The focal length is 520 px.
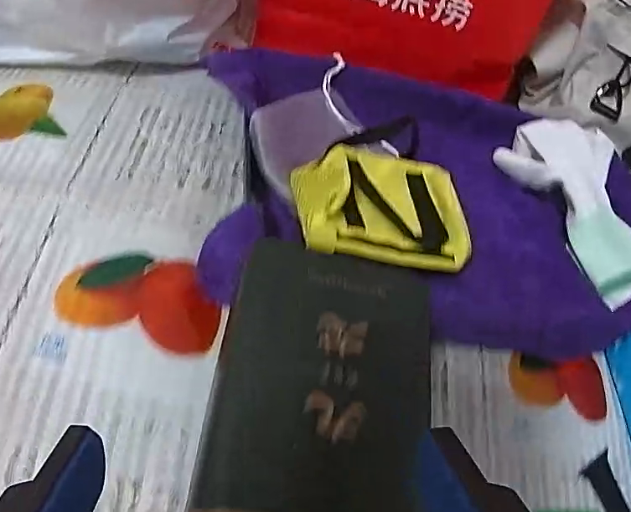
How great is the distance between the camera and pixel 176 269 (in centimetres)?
25.4

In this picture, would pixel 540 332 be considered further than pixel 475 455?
Yes

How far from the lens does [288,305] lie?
0.612ft

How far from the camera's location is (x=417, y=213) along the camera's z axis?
297 millimetres

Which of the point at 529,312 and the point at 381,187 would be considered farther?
the point at 381,187

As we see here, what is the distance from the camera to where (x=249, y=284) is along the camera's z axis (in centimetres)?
19.0

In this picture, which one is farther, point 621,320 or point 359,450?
point 621,320

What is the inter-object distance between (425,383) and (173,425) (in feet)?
0.35

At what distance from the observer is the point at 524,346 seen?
27.4cm

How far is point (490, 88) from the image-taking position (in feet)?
1.38

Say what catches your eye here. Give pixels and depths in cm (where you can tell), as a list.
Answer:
- yellow pouch (383, 213): 28.6 cm
- purple towel (504, 255): 32.8 cm
- grey mesh drawstring bag (299, 130)
- dark green book (320, 389): 16.8 cm

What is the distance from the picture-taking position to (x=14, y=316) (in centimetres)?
21.3

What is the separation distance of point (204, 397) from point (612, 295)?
0.29 m

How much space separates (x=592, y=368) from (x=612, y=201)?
16.4 cm

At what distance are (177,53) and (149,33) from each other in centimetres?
3.0

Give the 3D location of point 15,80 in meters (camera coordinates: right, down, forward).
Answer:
(-0.216, -0.135, 0.319)

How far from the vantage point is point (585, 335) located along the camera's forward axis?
279 mm

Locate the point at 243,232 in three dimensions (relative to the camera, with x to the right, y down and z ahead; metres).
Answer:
(-0.033, -0.011, 0.233)
